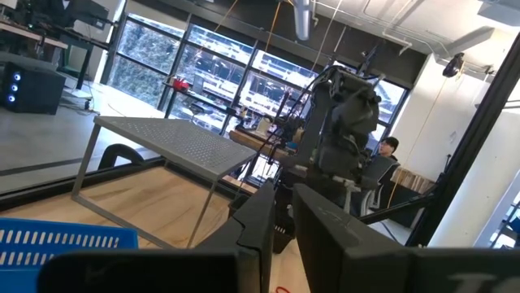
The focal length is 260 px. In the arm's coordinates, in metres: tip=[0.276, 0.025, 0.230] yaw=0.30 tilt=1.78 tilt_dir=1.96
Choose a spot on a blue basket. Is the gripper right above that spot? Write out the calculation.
Blue basket: at (35, 240)
Spot straight below the gripper: below the picture
Offset right in the picture ≈ -0.202 m
Offset up in the picture ≈ 0.172 m
Picture right, in the arm's axes = (cos(yaw), sin(yaw)) = (cos(0.30), sin(0.30)) = (0.955, 0.296)
Picture up, in the arm's axes = (-sin(yaw), cos(yaw)) = (-0.296, 0.955)
Move = offset right · picture right + offset up · picture up = -0.202 · (0.955, 0.296) + 0.172 · (-0.296, 0.955) = (-0.244, 0.104) m
Target = tip + move = (0.276, 0.025) + (-0.244, 0.104) = (0.032, 0.129) m
Length of the move = √((-0.244)² + 0.104²) = 0.265 m
Lined up (within 0.02 m)? 0.265 ≥ 0.02, so no
